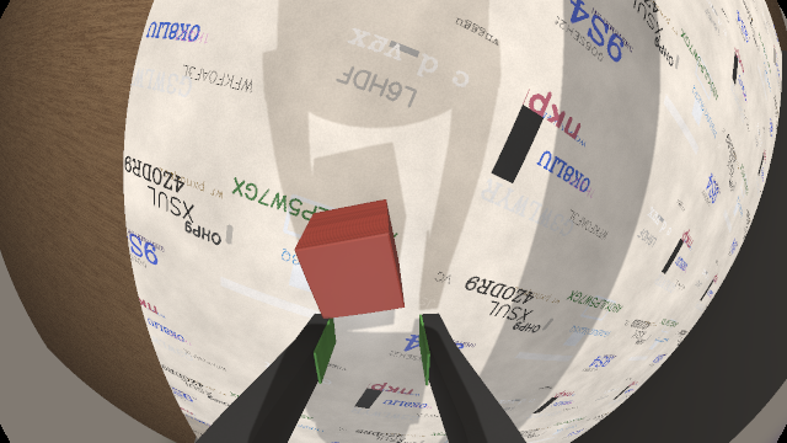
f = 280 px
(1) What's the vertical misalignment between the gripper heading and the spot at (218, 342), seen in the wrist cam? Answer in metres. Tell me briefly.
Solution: About 0.033 m down.
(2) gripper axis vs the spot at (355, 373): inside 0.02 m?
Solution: No
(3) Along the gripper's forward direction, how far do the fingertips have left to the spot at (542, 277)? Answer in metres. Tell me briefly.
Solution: Estimated 0.010 m.
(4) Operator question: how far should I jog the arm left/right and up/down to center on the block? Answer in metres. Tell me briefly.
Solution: Shift it 0.005 m to the left and 0.050 m up.
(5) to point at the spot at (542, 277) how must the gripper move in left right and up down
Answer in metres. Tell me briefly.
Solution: It needs 0.100 m to the right and 0.023 m up.
